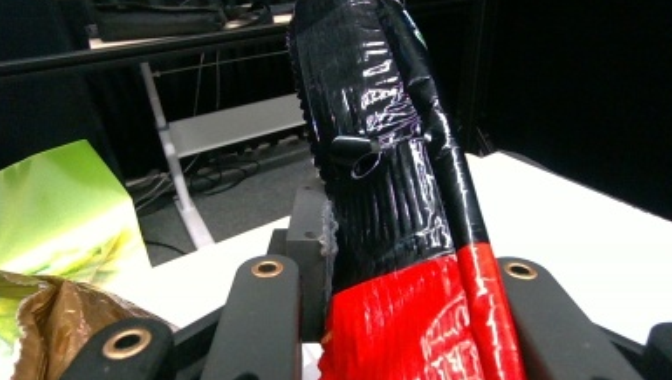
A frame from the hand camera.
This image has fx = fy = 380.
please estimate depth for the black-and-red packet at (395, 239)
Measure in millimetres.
About 82 millimetres
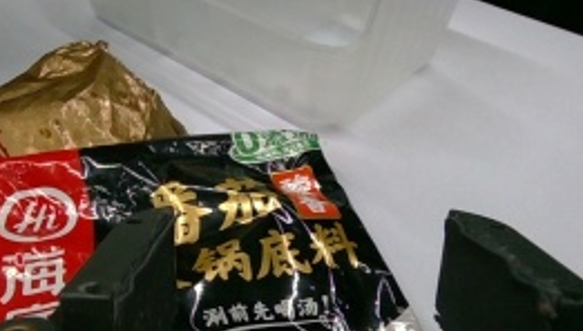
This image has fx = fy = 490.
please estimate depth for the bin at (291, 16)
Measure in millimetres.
About 335 millimetres
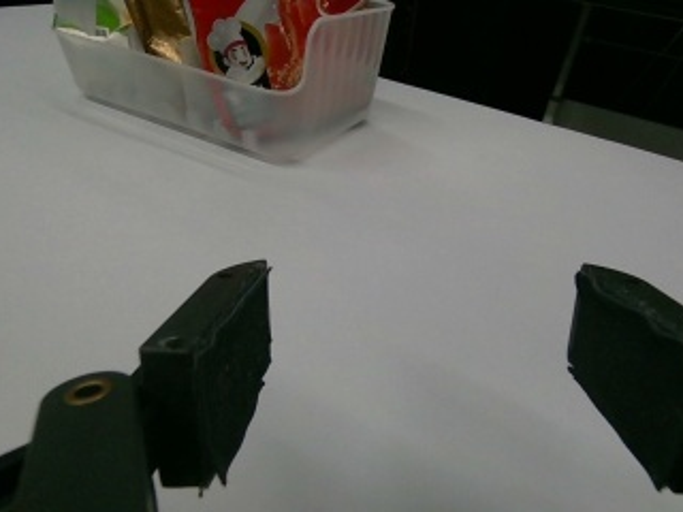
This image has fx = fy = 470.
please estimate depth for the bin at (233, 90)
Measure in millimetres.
About 299 millimetres
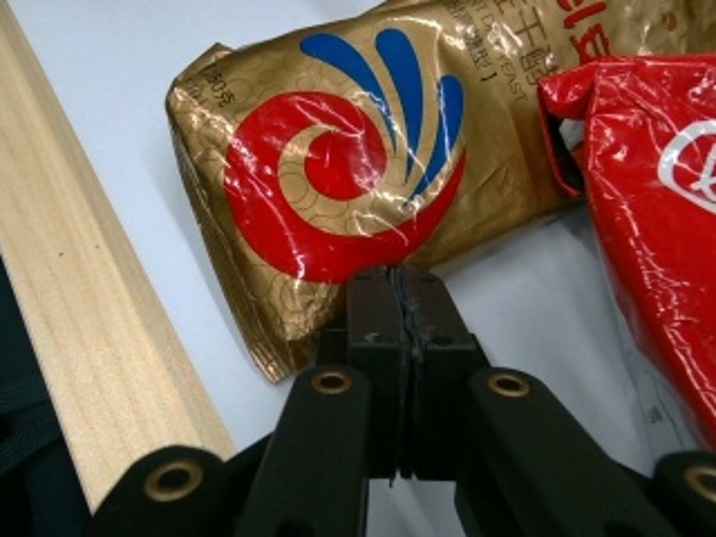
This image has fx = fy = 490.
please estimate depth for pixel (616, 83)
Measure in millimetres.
About 104 millimetres
